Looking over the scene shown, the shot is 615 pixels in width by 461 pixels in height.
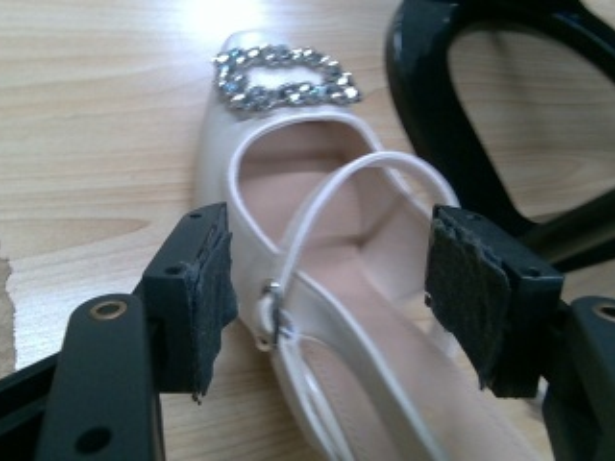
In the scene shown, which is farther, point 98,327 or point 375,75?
point 375,75

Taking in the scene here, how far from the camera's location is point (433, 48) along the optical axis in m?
0.263

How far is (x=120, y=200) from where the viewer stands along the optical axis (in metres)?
0.167

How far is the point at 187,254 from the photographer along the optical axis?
78mm

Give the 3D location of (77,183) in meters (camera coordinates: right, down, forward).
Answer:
(-0.093, -0.019, 0.164)

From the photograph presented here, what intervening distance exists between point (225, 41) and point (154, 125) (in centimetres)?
7.0

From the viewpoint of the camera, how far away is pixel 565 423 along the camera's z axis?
69mm

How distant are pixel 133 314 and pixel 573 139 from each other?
0.322m

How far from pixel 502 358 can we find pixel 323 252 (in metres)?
0.110

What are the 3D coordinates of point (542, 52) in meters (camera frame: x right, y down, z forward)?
(0.183, -0.139, 0.332)

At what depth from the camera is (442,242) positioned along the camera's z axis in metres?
0.100

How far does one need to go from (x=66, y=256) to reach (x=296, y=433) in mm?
108

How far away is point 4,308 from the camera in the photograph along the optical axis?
137mm

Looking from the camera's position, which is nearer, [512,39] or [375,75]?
[375,75]

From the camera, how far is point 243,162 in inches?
7.24

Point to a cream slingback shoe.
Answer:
(304, 317)

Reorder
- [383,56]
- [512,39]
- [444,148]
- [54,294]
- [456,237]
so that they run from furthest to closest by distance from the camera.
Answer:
[512,39] → [383,56] → [444,148] → [54,294] → [456,237]

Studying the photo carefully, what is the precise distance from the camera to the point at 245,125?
0.517 ft
